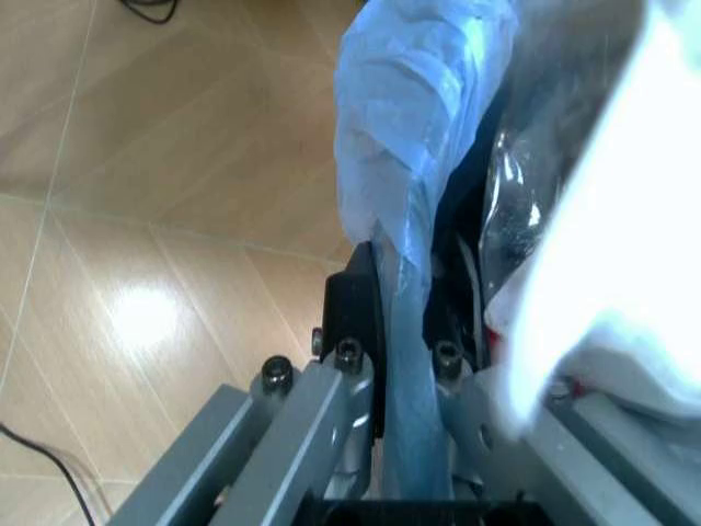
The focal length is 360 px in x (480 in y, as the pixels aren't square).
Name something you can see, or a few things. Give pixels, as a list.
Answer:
- light-blue bag [405, 100]

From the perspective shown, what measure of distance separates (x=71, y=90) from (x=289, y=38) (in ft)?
1.691

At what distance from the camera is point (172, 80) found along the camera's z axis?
2.840ft

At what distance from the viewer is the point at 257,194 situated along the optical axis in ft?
2.872

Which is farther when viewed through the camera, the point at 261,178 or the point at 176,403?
the point at 261,178

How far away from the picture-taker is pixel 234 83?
90.3 cm

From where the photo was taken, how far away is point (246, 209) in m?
0.864

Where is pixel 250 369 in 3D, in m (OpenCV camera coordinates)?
(-0.222, 0.177, 0.803)

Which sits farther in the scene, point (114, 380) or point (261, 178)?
point (261, 178)

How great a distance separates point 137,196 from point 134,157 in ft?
0.235

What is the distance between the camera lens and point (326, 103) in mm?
925

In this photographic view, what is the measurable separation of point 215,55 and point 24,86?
404 millimetres

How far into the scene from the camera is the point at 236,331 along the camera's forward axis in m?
0.812

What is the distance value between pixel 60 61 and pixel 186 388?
62.4 centimetres

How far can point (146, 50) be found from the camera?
861 millimetres

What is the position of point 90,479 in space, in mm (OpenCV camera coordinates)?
(-506, 314, 696)

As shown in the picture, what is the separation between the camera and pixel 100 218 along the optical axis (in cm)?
77.9
